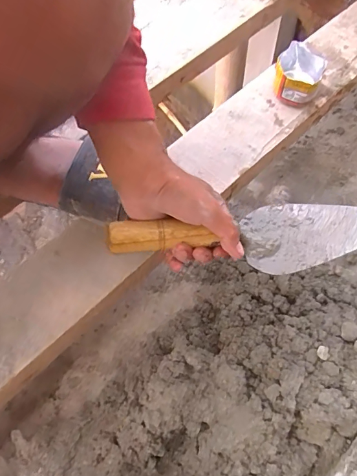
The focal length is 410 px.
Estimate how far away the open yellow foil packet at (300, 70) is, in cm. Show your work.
Endpoints: (298, 41), (298, 106)
Real span: about 9.3 cm
Span in the image = 106 - 41 = 65 px
Depth = focal length * real span / span in the image = 410 * 9.3 / 65 = 58.7 cm
